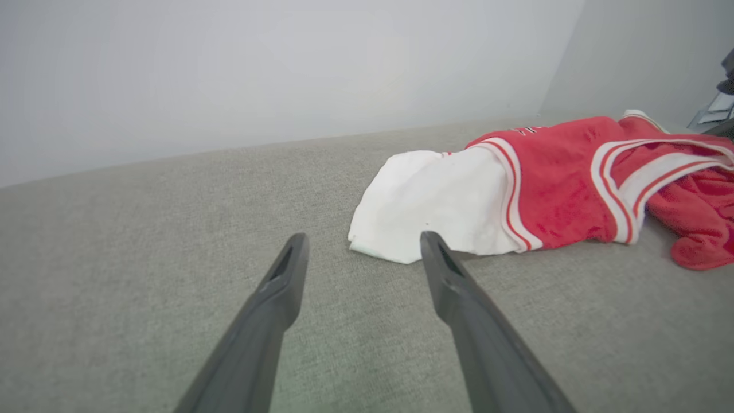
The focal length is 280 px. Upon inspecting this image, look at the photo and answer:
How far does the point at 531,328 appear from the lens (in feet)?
0.51

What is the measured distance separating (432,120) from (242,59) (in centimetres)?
35.2

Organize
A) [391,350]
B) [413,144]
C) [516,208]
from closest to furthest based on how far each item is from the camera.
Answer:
[391,350]
[516,208]
[413,144]

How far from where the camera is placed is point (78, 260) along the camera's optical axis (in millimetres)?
183

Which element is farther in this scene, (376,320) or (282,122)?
(282,122)

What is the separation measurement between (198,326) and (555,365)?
7.40 inches

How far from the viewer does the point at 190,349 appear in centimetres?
14.1

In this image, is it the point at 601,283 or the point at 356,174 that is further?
the point at 356,174

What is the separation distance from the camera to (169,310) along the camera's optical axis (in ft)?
0.52

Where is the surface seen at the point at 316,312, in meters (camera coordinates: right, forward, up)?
(-0.027, 0.158, -0.064)

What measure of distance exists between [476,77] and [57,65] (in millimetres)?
637

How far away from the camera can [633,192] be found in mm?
219

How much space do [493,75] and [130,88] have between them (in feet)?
1.98

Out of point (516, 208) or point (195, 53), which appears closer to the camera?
point (516, 208)

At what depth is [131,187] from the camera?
25.1cm

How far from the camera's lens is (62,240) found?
0.648 feet

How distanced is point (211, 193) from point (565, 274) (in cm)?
27.6

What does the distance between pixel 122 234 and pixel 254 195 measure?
3.79 inches

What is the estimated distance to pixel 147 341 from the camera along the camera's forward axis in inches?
5.66

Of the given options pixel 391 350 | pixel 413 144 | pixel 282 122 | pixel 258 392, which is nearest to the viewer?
pixel 258 392

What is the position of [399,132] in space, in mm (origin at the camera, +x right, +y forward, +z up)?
(43, 348, 81)

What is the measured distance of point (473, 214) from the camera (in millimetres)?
189

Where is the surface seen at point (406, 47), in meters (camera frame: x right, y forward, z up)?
(0.069, 0.466, 0.250)
